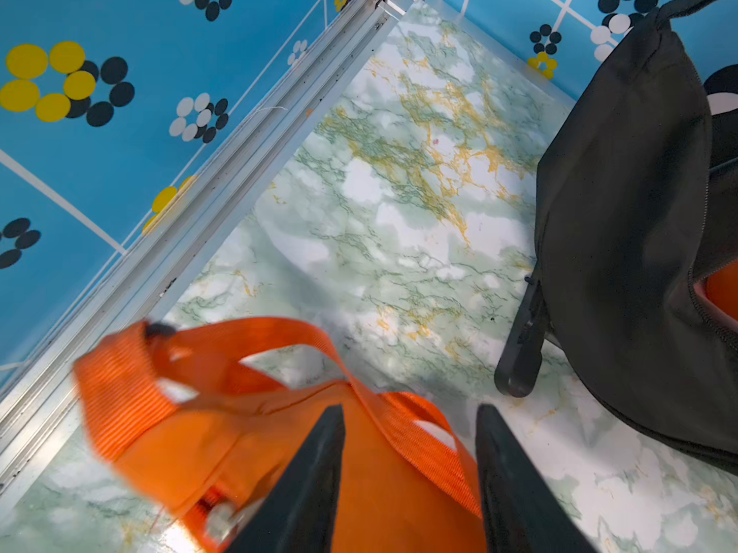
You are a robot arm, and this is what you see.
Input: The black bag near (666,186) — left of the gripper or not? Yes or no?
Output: no
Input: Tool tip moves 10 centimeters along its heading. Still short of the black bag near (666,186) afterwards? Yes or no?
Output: yes
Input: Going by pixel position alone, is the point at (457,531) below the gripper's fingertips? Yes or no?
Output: yes
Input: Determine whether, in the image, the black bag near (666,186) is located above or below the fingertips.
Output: above
